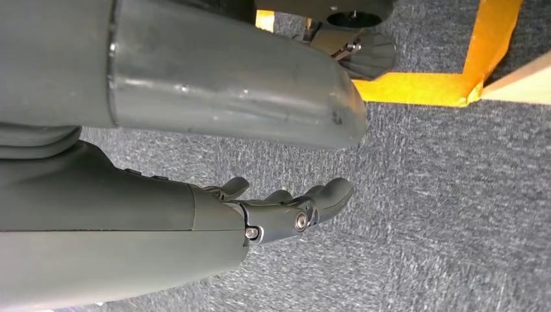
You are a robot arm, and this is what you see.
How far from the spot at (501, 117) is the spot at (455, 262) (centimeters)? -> Best guess: 23.8 cm.
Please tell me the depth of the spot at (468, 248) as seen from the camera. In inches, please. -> 18.1 in from the camera.
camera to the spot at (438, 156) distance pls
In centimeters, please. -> Close to 46.8 cm.
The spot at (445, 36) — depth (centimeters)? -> The spot at (445, 36) sits about 44.5 cm away.
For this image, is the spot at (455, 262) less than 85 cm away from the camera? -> yes
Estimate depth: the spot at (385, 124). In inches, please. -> Close to 19.5 in.
